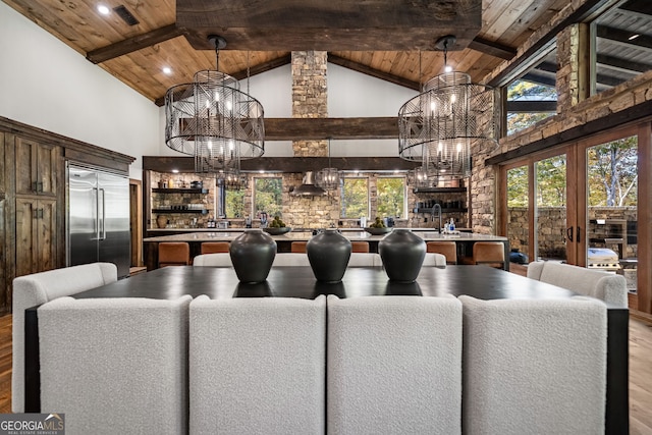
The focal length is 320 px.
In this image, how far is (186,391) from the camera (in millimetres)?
1167

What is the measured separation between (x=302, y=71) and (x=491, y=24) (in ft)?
12.1

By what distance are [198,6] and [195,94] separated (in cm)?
103

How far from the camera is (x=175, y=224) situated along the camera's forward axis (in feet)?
26.3

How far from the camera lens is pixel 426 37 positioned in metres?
1.69

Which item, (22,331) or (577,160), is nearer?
(22,331)

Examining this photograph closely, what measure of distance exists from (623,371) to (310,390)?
1.10m

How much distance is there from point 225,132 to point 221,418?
2.22m

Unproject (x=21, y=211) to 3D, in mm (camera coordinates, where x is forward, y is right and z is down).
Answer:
(3900, -3704, -74)

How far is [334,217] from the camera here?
795 centimetres

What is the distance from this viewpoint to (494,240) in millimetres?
4293

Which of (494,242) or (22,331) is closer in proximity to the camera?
(22,331)

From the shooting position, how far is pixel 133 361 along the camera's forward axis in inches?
42.9

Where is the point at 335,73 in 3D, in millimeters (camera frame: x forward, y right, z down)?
(8125, 246, -3644)

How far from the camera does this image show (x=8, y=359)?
2.52 m

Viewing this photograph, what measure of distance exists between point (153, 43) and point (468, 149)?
541cm

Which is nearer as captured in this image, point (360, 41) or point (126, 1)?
point (360, 41)

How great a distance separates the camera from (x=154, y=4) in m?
4.69

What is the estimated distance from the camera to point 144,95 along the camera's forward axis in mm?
7246

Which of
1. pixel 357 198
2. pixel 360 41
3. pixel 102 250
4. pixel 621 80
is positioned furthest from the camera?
pixel 357 198

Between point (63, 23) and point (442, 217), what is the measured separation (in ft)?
27.0

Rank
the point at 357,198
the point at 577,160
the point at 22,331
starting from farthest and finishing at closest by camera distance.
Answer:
the point at 357,198 → the point at 577,160 → the point at 22,331

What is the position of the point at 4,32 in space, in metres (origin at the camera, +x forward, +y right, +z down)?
(4.04, -4.05, -2.34)
